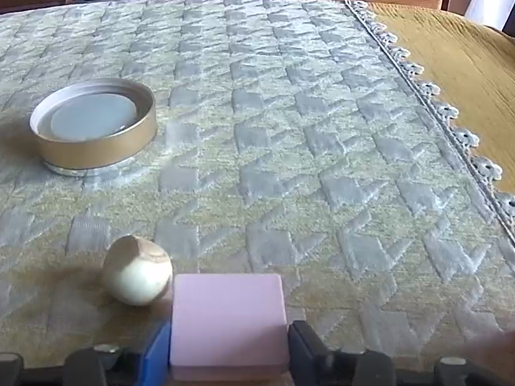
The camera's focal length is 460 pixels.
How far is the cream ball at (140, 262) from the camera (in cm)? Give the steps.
Actual size: about 2.7 cm
Edge pixels: (123, 302), (150, 240)
Size in the image = sqrt((150 - 123)^2 + (302 - 240)^2) = 68 px
Distance = focal length * actual size / size in the image = 460 * 2.7 / 68 = 18.3 cm
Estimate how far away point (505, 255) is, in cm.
20.6
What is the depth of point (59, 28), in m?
0.42
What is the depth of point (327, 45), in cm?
38.3
